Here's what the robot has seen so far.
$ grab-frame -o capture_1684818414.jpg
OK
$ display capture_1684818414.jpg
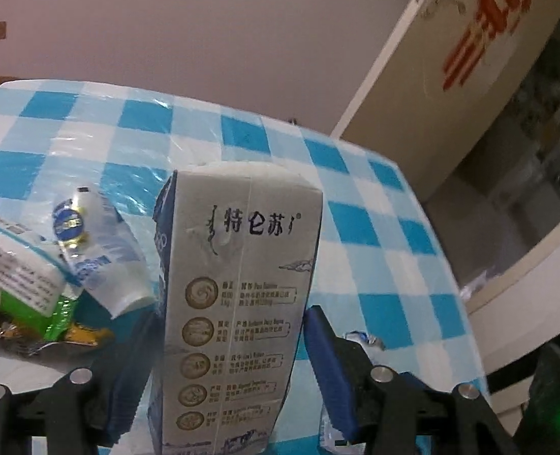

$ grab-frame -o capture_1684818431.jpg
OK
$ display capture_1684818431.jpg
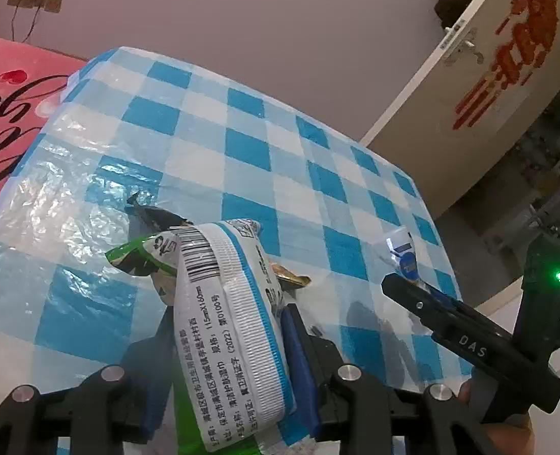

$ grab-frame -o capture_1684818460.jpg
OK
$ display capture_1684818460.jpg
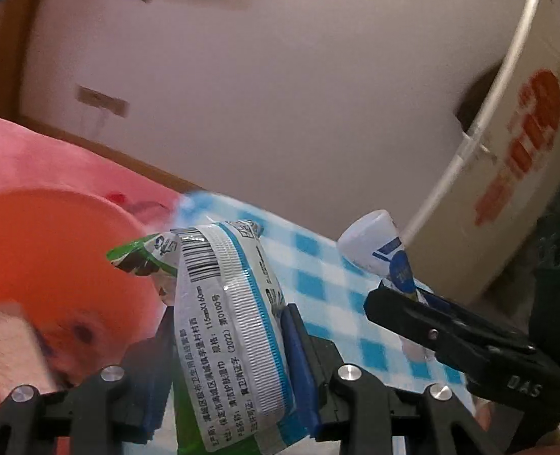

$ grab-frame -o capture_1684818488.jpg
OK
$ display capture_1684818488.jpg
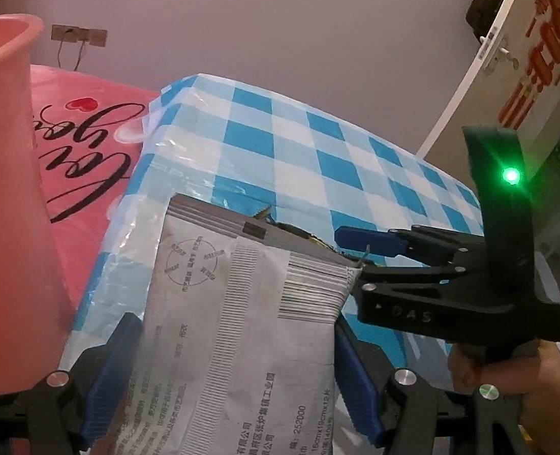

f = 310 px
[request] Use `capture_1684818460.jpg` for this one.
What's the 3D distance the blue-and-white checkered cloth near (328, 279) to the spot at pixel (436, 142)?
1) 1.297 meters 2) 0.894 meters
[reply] 1) 1.297 meters
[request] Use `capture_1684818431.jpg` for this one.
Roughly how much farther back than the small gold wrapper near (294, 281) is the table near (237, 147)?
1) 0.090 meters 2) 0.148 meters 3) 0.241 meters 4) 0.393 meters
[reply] 1) 0.090 meters
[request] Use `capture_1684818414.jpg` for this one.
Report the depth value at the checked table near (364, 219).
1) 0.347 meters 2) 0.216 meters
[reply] 1) 0.347 meters
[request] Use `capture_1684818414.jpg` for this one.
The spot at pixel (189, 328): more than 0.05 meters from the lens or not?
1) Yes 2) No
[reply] 1) Yes
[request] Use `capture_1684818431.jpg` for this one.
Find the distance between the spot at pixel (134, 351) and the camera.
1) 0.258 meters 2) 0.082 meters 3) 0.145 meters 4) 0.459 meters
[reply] 2) 0.082 meters
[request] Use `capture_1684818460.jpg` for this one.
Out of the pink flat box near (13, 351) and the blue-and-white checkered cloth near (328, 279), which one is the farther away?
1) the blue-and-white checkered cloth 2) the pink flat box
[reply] 1) the blue-and-white checkered cloth
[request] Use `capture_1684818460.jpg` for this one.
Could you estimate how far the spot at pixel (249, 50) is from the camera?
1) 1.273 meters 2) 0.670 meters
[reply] 1) 1.273 meters
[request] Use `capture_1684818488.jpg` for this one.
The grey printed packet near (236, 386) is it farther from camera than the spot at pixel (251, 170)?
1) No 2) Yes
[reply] 1) No
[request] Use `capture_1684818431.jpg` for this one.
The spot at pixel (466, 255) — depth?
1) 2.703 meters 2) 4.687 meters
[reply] 1) 2.703 meters
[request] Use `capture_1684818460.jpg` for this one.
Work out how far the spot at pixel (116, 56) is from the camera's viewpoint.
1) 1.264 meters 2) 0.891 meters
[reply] 1) 1.264 meters
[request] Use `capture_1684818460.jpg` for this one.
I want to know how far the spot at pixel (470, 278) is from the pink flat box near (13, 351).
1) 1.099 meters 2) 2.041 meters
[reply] 2) 2.041 meters
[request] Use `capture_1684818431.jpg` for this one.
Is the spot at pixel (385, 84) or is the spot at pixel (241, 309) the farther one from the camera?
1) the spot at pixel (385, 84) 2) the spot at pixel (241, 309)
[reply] 1) the spot at pixel (385, 84)
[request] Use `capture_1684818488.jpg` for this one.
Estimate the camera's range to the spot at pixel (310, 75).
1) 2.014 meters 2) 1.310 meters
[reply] 2) 1.310 meters
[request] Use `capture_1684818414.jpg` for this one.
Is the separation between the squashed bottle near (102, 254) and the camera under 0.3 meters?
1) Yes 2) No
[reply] 1) Yes
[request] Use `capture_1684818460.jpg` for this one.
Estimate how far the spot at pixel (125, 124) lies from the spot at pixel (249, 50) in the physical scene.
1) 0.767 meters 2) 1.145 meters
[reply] 1) 0.767 meters
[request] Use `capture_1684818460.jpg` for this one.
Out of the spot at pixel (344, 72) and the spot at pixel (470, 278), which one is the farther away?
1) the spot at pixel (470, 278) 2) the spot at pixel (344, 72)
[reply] 1) the spot at pixel (470, 278)
